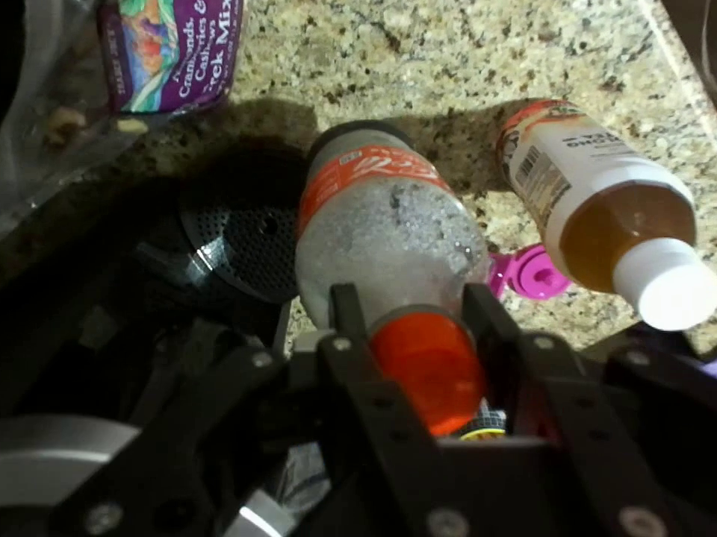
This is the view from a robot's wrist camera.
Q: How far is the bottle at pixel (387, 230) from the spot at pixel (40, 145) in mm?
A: 180 millimeters
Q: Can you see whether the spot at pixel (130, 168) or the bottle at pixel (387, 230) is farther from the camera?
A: the spot at pixel (130, 168)
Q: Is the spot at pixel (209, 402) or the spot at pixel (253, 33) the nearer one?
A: the spot at pixel (209, 402)
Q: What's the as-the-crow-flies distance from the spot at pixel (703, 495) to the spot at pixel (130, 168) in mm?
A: 411 millimeters
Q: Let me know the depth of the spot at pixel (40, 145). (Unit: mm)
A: 251 millimeters
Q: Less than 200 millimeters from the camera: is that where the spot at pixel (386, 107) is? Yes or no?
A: no
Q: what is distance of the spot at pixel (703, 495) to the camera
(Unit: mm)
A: 114 millimeters
